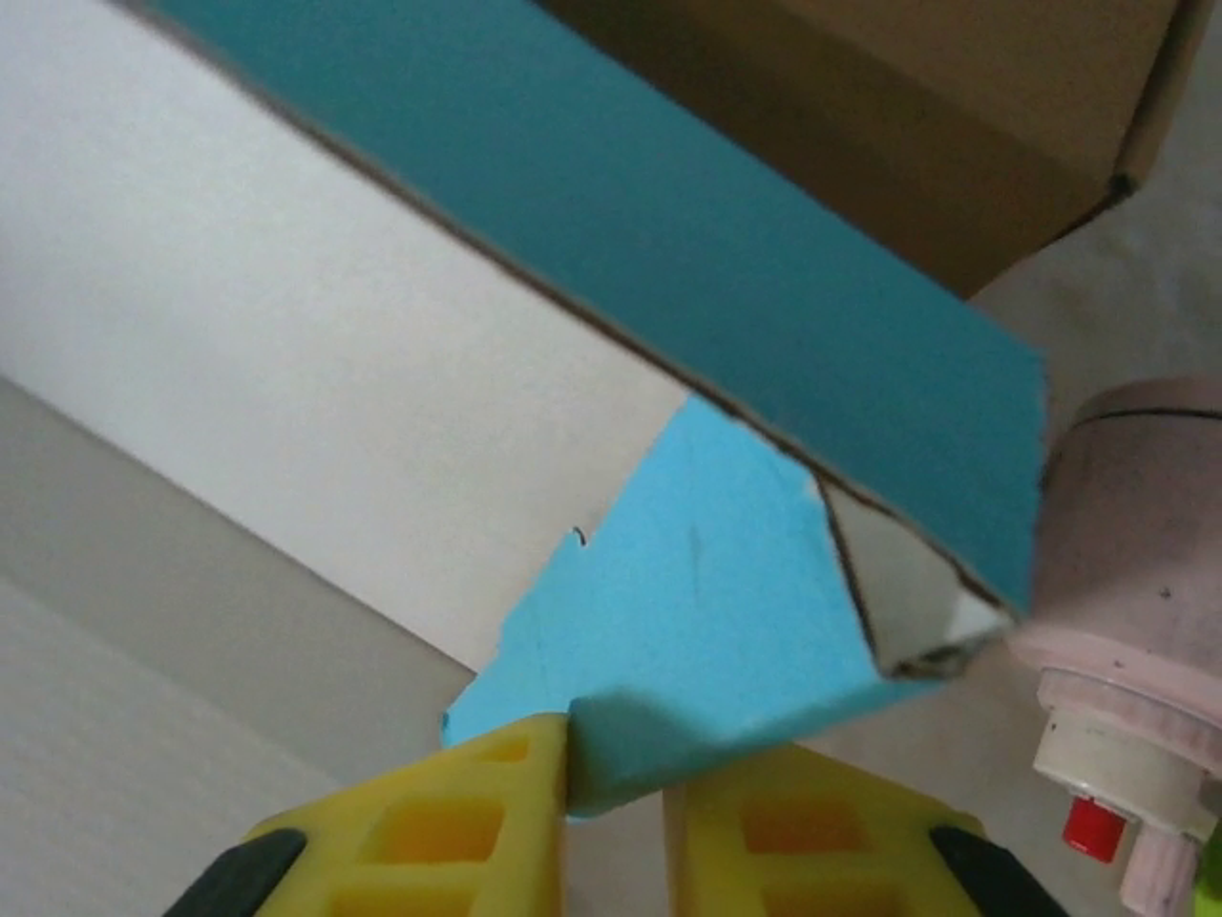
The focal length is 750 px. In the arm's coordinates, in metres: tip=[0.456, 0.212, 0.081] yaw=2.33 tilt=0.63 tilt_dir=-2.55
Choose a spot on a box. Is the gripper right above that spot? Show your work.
Box: pixel (965, 128)
Going straight down, the gripper lands at: (616, 750)
Error right in the picture ≈ 0.067 m
Error up in the picture ≈ 0.102 m
Picture right, in the arm's axes = (cos(yaw), sin(yaw)) = (cos(2.33), sin(2.33)) = (-0.688, 0.725)
Picture up, in the arm's axes = (-sin(yaw), cos(yaw)) = (-0.725, -0.688)
Move = error right × picture right + error up × picture up = 0.067 × (-0.688, 0.725) + 0.102 × (-0.725, -0.688) = (-0.120, -0.022) m
New position = tip + move = (0.456, 0.212) + (-0.120, -0.022) = (0.336, 0.190) m
Length of the move = √((-0.120)² + (-0.022)²) = 0.122 m
Lined up (within 0.02 m)? 0.122 ≥ 0.02, so no
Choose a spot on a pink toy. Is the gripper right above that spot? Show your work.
Pink toy: pixel (1121, 639)
Going straight down, the gripper lands at: (616, 750)
Error right in the picture ≈ 0.094 m
Error up in the picture ≈ 0.011 m
Picture right, in the arm's axes = (cos(yaw), sin(yaw)) = (cos(2.33), sin(2.33)) = (-0.688, 0.725)
Picture up, in the arm's axes = (-sin(yaw), cos(yaw)) = (-0.725, -0.688)
Move = error right × picture right + error up × picture up = 0.094 × (-0.688, 0.725) + 0.011 × (-0.725, -0.688) = (-0.073, 0.061) m
New position = tip + move = (0.456, 0.212) + (-0.073, 0.061) = (0.383, 0.273) m
Length of the move = √((-0.073)² + 0.061²) = 0.095 m
Lined up (within 0.02 m)? 0.095 ≥ 0.02, so no
